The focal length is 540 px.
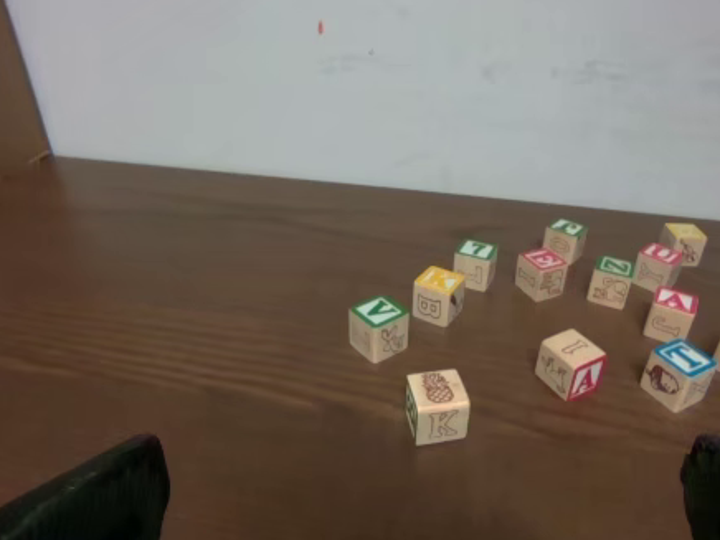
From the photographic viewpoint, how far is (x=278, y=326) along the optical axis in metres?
0.404

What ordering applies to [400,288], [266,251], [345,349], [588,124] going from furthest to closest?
1. [588,124]
2. [266,251]
3. [400,288]
4. [345,349]

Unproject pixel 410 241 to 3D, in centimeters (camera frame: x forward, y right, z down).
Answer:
(51.3, 4.9, -2.7)

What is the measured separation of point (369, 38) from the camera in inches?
22.07

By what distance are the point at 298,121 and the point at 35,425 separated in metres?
0.411

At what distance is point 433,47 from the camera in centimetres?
54.8

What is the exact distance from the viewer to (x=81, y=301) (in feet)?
1.424

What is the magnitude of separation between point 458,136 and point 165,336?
367mm

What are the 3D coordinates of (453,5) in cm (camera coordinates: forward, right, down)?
(52.5, 9.3, -26.2)

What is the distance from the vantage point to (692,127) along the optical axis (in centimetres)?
52.2

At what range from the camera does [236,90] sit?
2.047ft

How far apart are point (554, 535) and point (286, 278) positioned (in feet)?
0.946

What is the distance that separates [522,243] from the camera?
0.512m

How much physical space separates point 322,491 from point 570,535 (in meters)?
0.127

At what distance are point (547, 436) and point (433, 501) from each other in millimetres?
83

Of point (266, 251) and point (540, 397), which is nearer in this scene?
point (540, 397)

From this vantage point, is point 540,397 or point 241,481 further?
point 540,397

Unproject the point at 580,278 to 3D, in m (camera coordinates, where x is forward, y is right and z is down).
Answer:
(0.456, 0.195, 0.007)

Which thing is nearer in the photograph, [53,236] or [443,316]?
[443,316]

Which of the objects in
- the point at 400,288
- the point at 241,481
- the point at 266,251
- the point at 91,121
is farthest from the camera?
the point at 91,121

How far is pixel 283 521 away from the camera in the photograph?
267 mm

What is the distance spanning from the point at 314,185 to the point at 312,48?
0.484 feet

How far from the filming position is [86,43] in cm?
63.8
